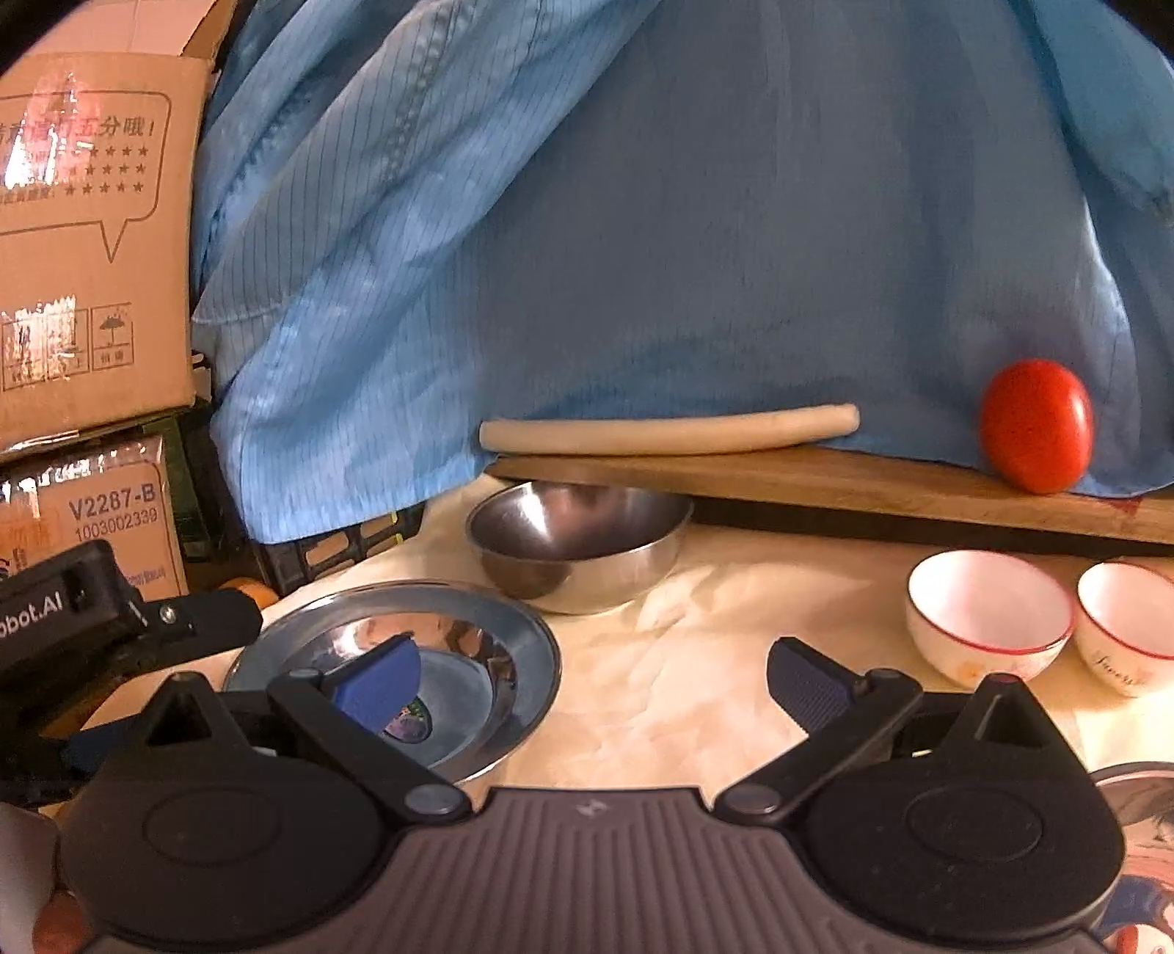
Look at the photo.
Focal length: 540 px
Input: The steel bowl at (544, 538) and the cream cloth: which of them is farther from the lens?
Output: The steel bowl.
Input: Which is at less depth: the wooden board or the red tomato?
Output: The red tomato.
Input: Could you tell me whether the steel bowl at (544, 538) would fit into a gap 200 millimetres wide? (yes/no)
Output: Yes.
